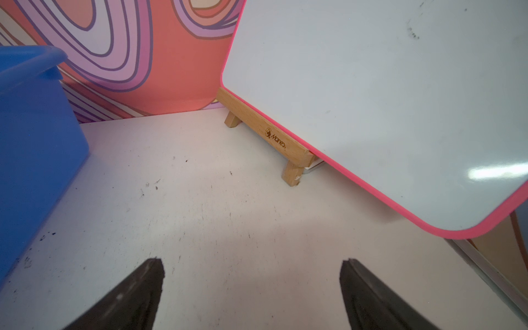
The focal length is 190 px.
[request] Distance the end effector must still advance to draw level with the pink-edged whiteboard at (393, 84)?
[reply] 110 millimetres.
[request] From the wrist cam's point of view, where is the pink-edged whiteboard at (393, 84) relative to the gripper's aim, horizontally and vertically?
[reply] 118 millimetres to the right, 75 millimetres up.
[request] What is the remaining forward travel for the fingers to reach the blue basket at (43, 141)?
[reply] 122 millimetres.
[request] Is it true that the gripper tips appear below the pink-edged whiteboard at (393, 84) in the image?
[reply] Yes.
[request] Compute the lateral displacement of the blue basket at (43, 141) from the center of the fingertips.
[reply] 229 millimetres to the left.
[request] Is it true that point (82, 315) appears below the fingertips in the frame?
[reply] Yes.
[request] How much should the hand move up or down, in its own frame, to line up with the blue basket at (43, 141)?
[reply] 21 millimetres up.
